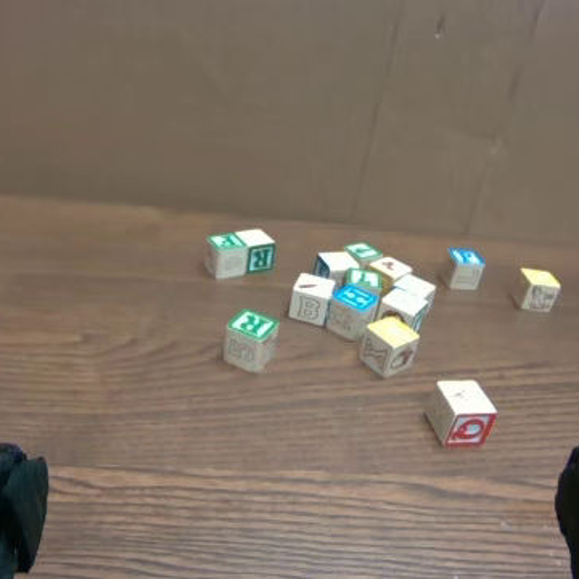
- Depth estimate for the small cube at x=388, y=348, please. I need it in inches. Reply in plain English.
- The small cube at x=388, y=348 is at a depth of 15 inches.
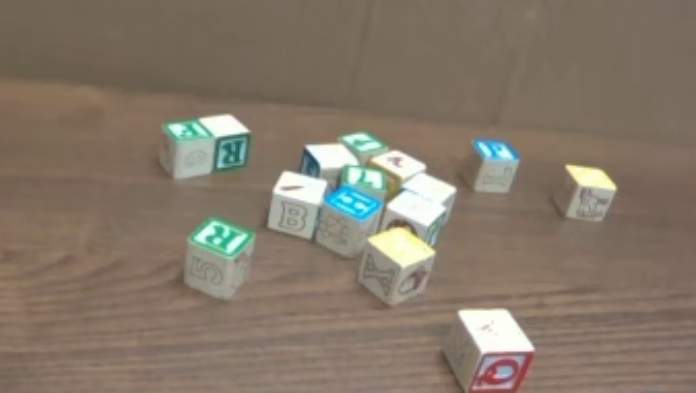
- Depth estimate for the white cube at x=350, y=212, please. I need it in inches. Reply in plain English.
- The white cube at x=350, y=212 is at a depth of 16 inches.
